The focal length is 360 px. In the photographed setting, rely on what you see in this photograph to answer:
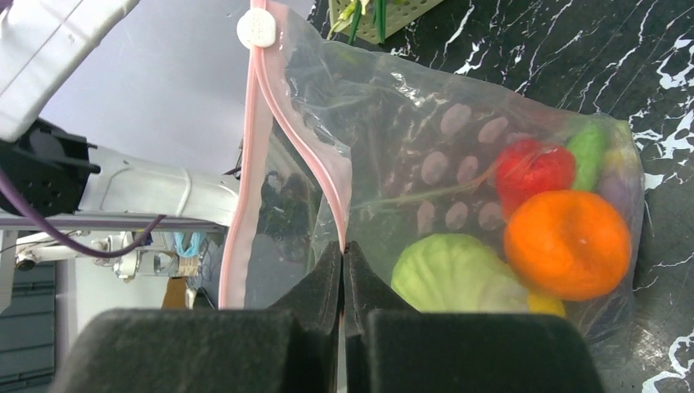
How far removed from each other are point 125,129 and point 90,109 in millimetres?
67

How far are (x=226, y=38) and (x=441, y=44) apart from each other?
16.94 inches

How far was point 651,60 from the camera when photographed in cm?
29.7

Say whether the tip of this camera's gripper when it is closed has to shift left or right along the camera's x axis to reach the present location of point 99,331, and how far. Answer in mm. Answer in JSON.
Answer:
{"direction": "left", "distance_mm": 21}

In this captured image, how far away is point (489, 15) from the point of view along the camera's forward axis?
408 mm

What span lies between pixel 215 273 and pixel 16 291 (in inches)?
78.99

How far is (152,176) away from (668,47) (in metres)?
0.52

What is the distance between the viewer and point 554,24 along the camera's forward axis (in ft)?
1.17

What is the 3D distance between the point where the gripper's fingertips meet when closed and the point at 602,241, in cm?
19.0

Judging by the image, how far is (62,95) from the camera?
1.977 ft

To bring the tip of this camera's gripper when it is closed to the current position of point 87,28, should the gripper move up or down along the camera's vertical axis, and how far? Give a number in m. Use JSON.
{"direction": "up", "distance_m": 0.164}

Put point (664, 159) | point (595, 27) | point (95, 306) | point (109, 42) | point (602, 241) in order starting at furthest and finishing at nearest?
1. point (95, 306)
2. point (109, 42)
3. point (595, 27)
4. point (664, 159)
5. point (602, 241)

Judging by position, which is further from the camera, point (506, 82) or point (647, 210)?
point (506, 82)

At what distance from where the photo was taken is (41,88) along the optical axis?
30.3 centimetres

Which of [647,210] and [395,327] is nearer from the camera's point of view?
[395,327]

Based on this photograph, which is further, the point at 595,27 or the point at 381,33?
the point at 381,33

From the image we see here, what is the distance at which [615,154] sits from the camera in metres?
0.29

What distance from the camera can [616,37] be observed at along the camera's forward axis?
0.32 metres

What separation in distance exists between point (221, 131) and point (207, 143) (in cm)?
4.2

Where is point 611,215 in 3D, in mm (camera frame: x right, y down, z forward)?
(181, 11, 241)

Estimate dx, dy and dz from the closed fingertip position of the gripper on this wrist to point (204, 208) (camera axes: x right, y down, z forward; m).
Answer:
(-0.188, -0.008, 0.321)

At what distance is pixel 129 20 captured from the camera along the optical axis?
58.3 cm

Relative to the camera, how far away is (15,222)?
626mm

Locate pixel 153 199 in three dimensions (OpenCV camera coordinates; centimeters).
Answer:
(-23.4, -0.1, 42.5)

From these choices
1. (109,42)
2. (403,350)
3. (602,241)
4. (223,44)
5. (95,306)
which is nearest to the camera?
(403,350)

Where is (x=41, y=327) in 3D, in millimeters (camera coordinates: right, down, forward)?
(-1762, 730, 2020)

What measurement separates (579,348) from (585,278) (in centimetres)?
24.3
